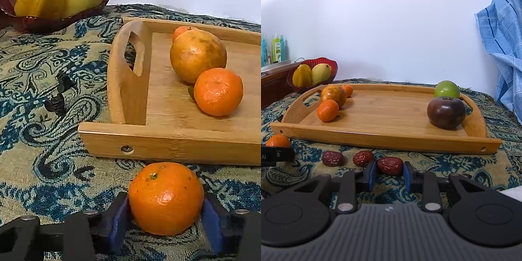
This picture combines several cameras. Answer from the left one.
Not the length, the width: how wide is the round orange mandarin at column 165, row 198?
3.7 cm
